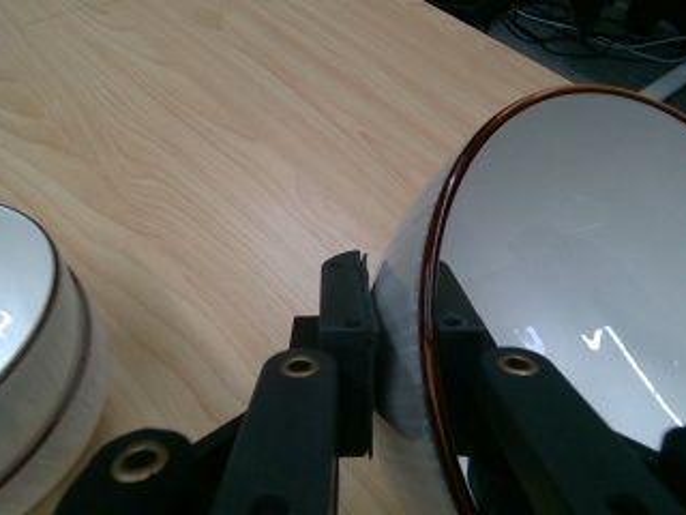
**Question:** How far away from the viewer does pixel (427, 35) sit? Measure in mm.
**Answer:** 407 mm

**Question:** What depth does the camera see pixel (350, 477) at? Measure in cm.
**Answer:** 20.1 cm

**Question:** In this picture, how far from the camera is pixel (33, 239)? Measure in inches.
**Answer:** 6.0 in

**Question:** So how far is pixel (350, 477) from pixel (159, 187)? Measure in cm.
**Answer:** 19.9 cm

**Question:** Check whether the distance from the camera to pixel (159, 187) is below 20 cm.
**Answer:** No

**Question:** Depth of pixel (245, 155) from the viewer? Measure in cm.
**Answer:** 30.8 cm

